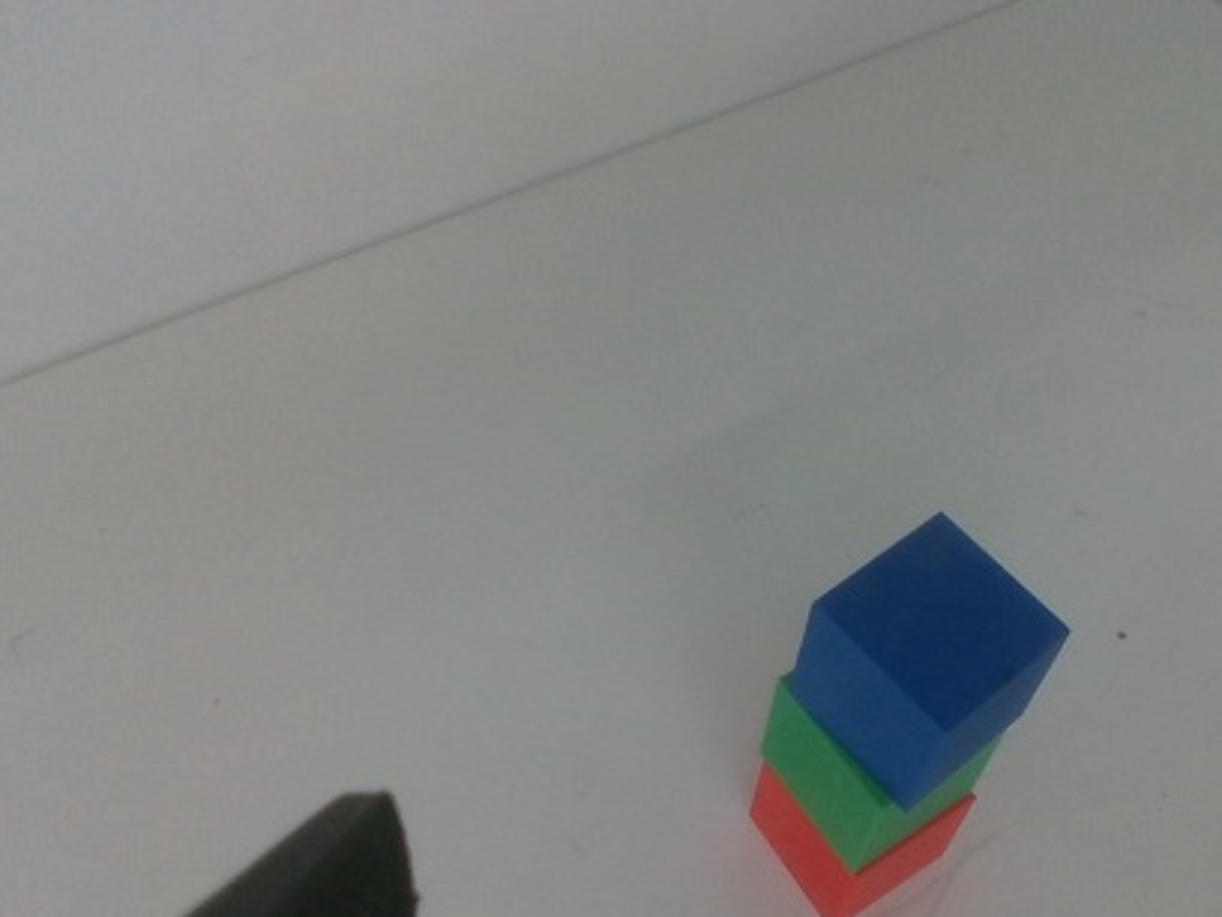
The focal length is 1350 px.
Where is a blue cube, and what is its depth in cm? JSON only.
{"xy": [932, 642], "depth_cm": 35.8}
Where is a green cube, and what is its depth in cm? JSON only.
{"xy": [861, 822], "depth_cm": 39.9}
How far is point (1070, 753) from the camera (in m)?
0.537
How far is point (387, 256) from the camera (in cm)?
65.9
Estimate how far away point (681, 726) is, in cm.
52.7
